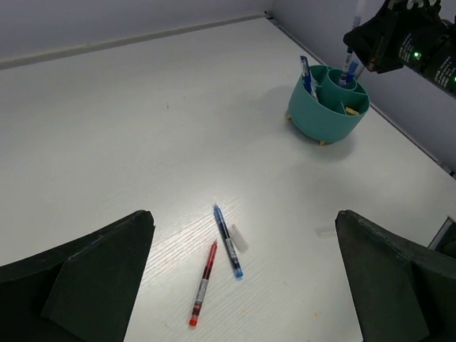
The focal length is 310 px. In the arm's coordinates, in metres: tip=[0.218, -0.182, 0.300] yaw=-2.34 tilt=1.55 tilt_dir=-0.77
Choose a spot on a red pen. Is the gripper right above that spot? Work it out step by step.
Red pen: at (204, 282)
Going straight down, the gripper lands at: (185, 338)
Offset right in the picture ≈ 0.015 m
Offset up in the picture ≈ 0.068 m
Picture right, in the arm's axes = (cos(yaw), sin(yaw)) = (cos(-2.34), sin(-2.34)) = (-0.696, -0.718)
Picture up, in the arm's axes = (-sin(yaw), cos(yaw)) = (0.718, -0.696)
Move = offset right * picture right + offset up * picture up = 0.015 * (-0.696, -0.718) + 0.068 * (0.718, -0.696) = (0.038, -0.058) m
New position = tip + move = (0.218, -0.182) + (0.038, -0.058) = (0.256, -0.240) m
Length of the move = sqrt(0.038^2 + (-0.058)^2) = 0.069 m
Lined up (within 0.02 m)? 0.069 >= 0.02, so no
